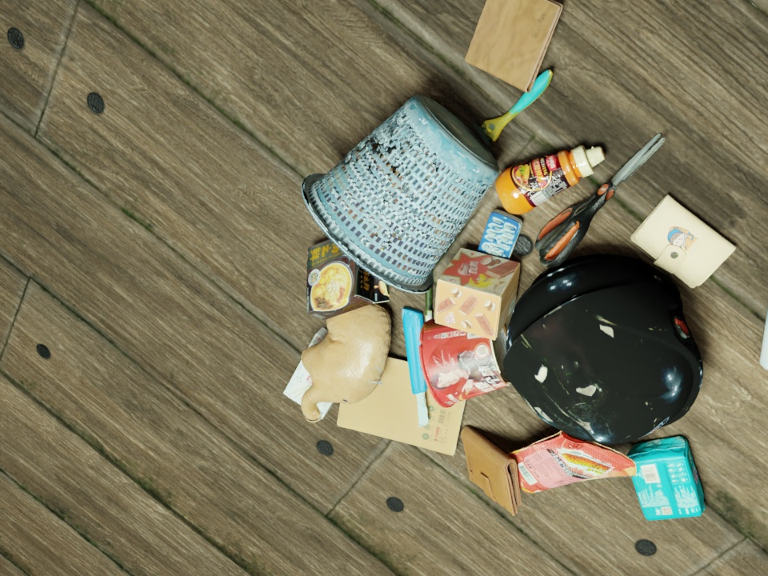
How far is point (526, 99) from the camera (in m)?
0.962
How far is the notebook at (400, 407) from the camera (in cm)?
122.0
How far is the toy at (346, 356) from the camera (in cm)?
116.8
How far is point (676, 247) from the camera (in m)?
0.974
